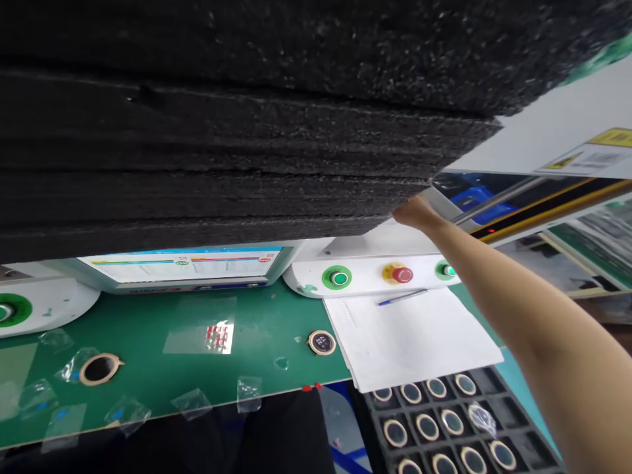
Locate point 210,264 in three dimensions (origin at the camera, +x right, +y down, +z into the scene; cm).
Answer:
(-13.7, 4.9, 25.1)

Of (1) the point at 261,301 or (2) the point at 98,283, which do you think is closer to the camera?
(2) the point at 98,283

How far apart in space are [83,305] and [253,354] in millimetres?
285

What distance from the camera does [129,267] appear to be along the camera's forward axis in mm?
211

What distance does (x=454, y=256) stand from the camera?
1.112 ft

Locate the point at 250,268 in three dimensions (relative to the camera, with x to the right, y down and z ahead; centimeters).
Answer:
(-9.5, 6.1, 29.0)

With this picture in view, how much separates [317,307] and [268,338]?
116mm

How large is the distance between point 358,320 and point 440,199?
426 millimetres

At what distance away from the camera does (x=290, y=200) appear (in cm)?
11.7

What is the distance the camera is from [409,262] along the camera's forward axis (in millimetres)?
505

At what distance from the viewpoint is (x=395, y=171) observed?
0.124 metres

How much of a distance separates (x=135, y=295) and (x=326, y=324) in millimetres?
346

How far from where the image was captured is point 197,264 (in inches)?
9.49

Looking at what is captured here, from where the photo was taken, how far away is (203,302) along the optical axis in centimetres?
33.7

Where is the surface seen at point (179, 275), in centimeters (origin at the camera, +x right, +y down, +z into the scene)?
(-19.1, 7.2, 26.0)

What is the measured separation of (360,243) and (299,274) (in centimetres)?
14.6

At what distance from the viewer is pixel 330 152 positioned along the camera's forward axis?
9.4 cm

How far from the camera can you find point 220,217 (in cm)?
11.1

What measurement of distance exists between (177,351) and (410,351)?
1.292 feet
